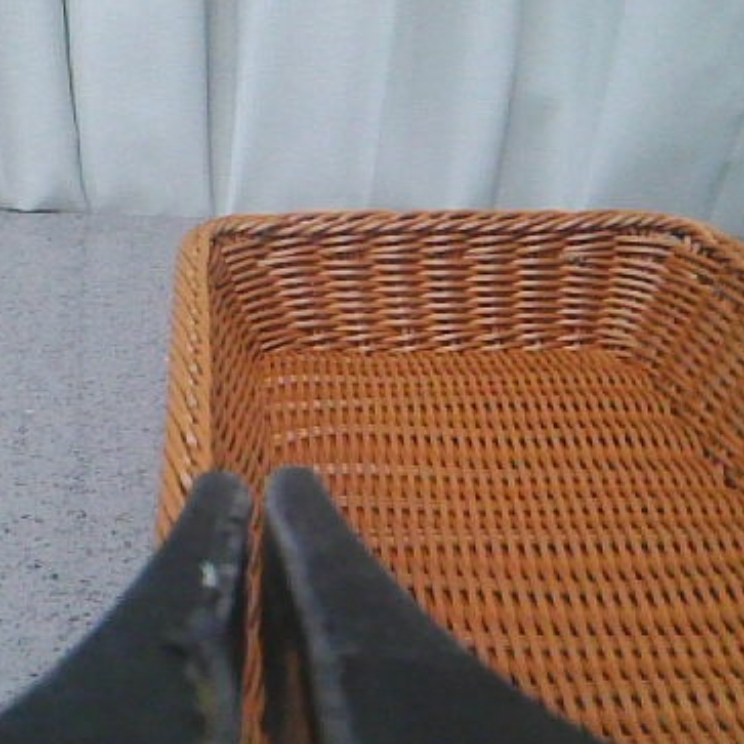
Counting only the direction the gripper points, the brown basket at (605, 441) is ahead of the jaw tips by 25.6 cm.
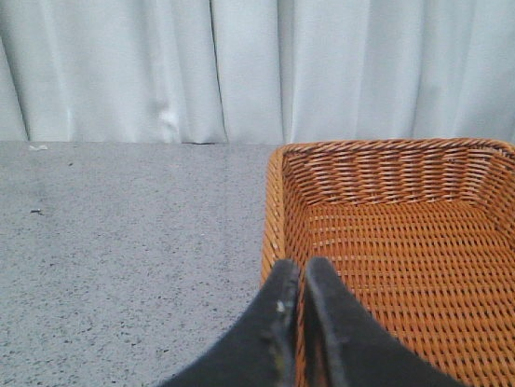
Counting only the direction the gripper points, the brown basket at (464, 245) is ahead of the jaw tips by 25.3 cm.
